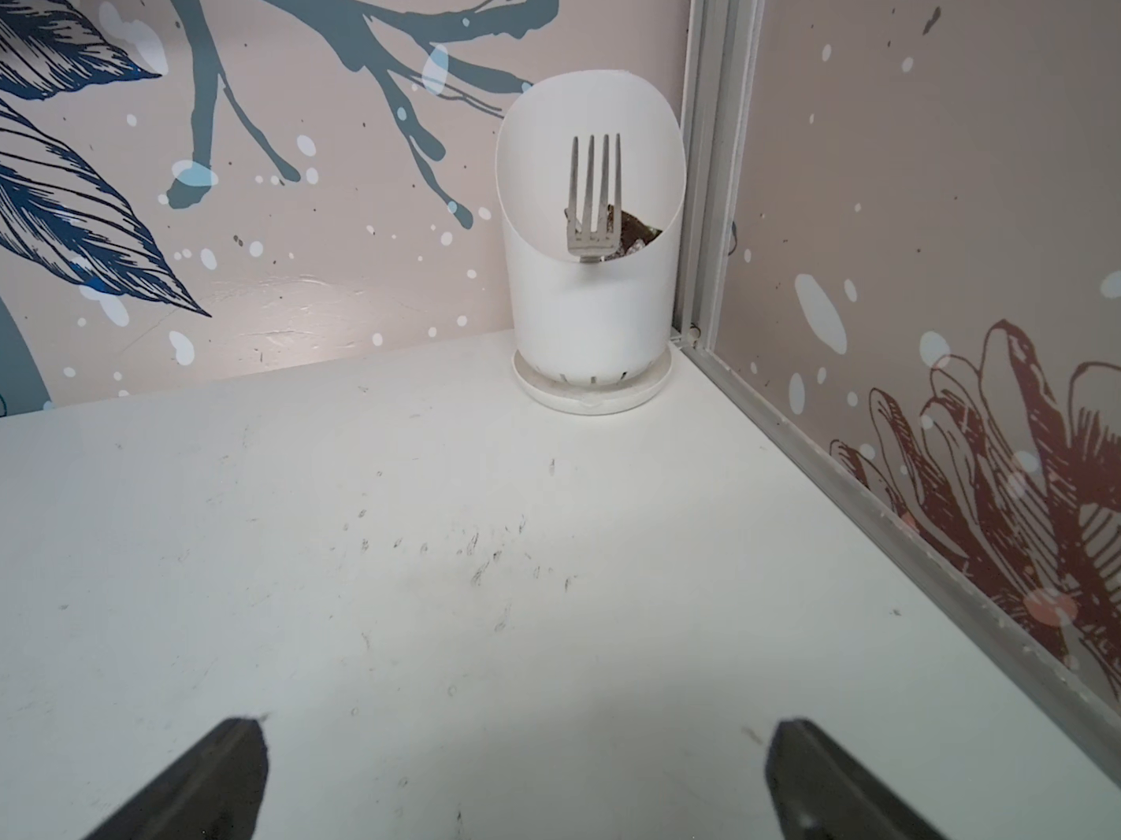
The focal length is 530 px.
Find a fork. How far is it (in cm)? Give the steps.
Location: (592, 235)
Opposite edges: (592, 136), (594, 262)
Span in the image = √((594 − 592)² + (262 − 136)²) = 126 px
True span ≈ 7.0 cm
Depth = focal length × true span / span in the image = 530 × 7.0 / 126 = 29.4 cm
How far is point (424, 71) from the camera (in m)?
0.399
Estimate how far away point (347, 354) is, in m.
0.485
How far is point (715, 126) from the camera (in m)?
0.433
